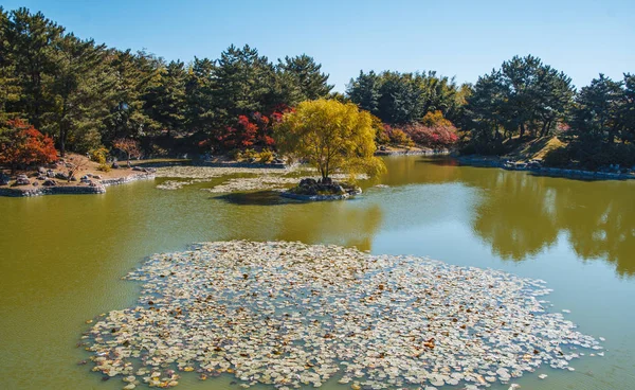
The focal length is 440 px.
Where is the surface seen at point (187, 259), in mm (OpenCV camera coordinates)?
(-4376, 2161, 14914)

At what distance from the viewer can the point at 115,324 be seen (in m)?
10.2

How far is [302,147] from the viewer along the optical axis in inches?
1117

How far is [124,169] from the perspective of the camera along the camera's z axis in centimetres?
3869

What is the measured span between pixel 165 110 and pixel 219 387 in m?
53.1

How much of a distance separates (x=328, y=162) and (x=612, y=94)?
99.9 ft

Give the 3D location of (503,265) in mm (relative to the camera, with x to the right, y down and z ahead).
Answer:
(6194, 2347, 14734)

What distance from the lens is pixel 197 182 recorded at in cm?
3438

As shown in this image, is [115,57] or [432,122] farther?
[432,122]

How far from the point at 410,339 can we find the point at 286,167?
120 ft

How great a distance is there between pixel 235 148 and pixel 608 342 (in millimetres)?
44248

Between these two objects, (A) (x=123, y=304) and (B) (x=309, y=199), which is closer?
(A) (x=123, y=304)

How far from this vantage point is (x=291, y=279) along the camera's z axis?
12992mm

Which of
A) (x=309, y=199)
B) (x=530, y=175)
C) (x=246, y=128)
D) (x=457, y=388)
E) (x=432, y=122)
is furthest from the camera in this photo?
(x=432, y=122)

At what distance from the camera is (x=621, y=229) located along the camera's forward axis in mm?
20312

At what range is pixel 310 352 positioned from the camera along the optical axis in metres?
8.91

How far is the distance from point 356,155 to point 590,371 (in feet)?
69.9

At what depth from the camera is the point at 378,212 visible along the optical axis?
23.2 metres

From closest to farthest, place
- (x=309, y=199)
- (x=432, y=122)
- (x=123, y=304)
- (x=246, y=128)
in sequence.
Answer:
1. (x=123, y=304)
2. (x=309, y=199)
3. (x=246, y=128)
4. (x=432, y=122)

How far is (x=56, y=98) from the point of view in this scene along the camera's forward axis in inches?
1374

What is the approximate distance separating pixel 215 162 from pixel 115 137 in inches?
484

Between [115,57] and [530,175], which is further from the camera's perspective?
[115,57]

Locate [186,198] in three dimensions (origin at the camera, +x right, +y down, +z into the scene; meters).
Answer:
(-8.02, 0.23, 27.09)
